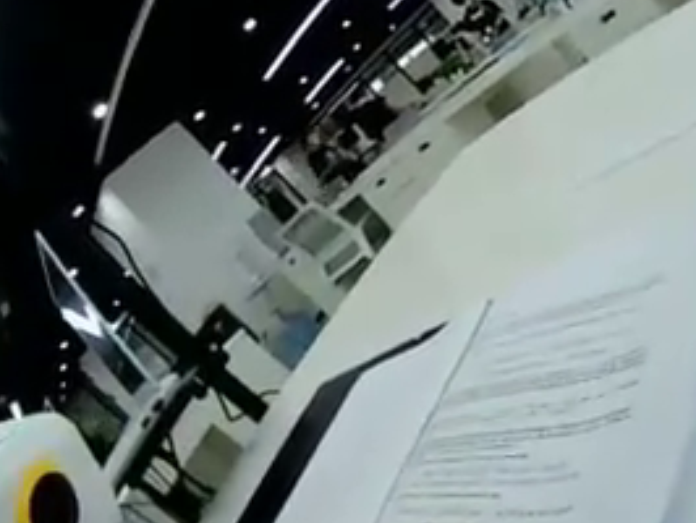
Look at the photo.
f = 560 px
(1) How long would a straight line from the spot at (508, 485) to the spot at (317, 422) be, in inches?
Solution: 12.9in
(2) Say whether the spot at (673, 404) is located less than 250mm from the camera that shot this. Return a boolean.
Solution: true
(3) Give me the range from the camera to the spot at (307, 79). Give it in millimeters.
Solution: 5925mm
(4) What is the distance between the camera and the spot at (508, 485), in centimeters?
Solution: 20.1cm
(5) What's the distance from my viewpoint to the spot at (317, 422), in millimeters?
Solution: 510mm
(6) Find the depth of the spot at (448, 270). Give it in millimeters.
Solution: 542mm
